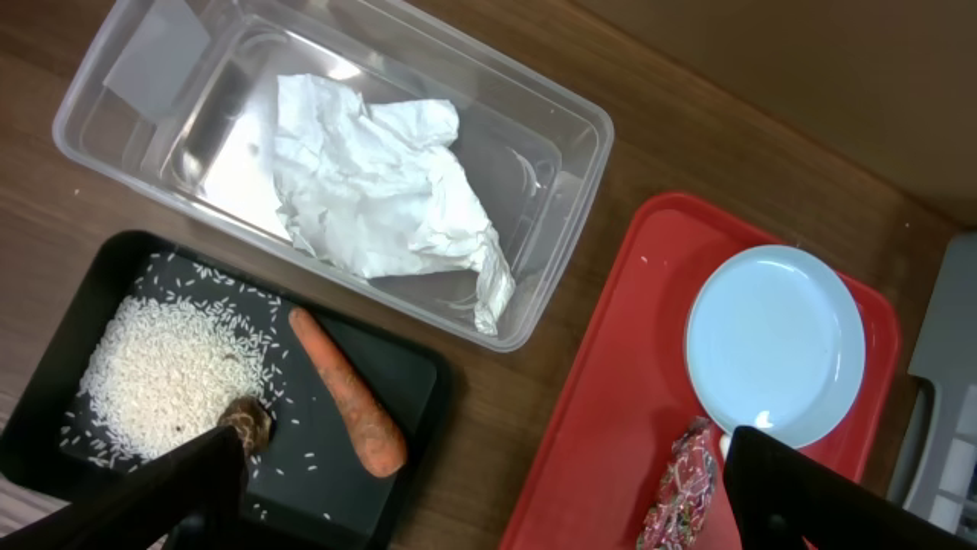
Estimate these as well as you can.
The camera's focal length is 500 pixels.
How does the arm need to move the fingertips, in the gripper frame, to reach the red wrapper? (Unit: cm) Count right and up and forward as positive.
[16.4, -30.4, 22.5]
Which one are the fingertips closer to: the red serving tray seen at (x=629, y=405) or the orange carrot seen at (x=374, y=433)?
orange carrot
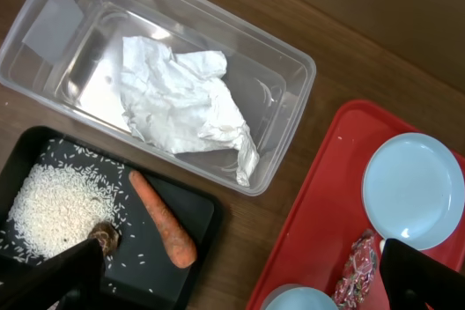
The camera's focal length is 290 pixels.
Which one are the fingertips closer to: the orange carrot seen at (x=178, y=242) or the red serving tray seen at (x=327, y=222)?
orange carrot
